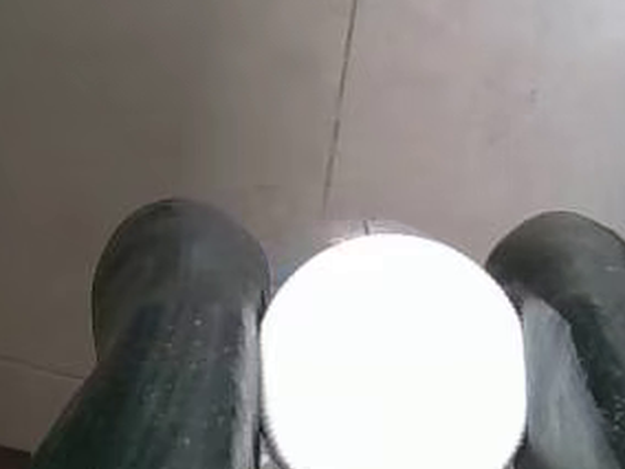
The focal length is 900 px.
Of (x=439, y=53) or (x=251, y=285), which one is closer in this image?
(x=251, y=285)

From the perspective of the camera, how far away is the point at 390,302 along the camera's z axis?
0.09 m

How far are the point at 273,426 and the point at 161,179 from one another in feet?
1.93

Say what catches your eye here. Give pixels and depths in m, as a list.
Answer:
- white cap (395,377): 0.084 m

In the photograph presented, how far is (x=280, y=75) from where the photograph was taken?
624 mm

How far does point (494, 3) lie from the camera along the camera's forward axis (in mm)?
614

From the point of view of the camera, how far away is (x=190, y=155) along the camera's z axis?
648mm

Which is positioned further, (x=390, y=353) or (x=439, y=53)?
(x=439, y=53)

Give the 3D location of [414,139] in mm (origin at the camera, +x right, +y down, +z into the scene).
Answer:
(75, -69, 650)

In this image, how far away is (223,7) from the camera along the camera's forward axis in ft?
2.05

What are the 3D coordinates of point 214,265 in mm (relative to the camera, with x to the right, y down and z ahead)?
(-9, 3, 85)

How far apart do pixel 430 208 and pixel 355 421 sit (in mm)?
570

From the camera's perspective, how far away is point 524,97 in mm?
622

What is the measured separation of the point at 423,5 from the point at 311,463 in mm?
581

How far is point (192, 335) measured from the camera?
0.07 meters

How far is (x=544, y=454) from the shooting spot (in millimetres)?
80

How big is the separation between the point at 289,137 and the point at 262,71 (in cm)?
5.0

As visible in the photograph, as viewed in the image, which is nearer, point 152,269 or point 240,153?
point 152,269
